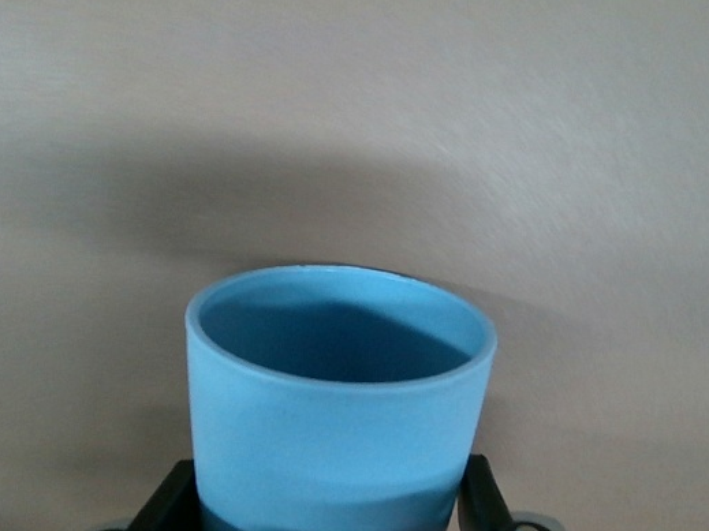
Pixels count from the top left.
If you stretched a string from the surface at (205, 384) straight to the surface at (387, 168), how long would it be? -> ~3.3 inches.
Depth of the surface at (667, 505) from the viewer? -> ~6.9 inches.
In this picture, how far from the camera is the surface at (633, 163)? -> ~6.2 inches.
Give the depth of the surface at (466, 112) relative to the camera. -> ~6.2 inches.
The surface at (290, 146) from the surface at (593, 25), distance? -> ~3.7 inches.
